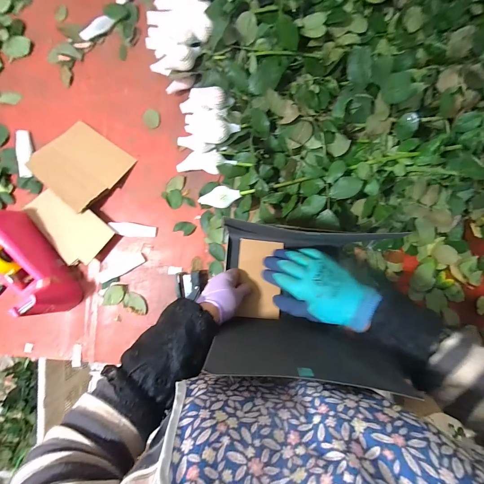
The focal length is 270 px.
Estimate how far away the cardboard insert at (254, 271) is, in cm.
48.3
